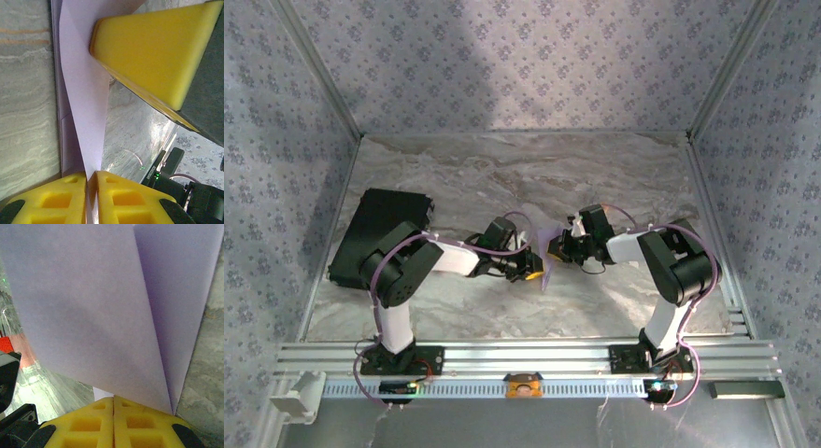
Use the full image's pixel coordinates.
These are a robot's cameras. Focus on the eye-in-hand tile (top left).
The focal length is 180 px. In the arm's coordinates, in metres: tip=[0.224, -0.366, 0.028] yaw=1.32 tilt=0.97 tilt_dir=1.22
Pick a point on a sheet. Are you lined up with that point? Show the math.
Sheet: pixel (84, 98)
Going straight down, the gripper lands at: (74, 171)
Gap right in the image ≈ 0.008 m
Gap up in the image ≈ 0.041 m
Image right, in the arm's axes = (cos(yaw), sin(yaw)) = (cos(1.32), sin(1.32)) = (0.248, 0.969)
Image up, in the arm's axes = (-sin(yaw), cos(yaw)) = (-0.969, 0.248)
Move = gap right × image right + gap up × image up = 0.008 × (0.248, 0.969) + 0.041 × (-0.969, 0.248) = (-0.038, 0.018) m
New position = tip + move = (0.224, -0.366) + (-0.038, 0.018) = (0.186, -0.348) m
Length of the move = √((-0.038)² + 0.018²) = 0.042 m
Lined up (within 0.02 m)? 0.042 ≥ 0.02, so no
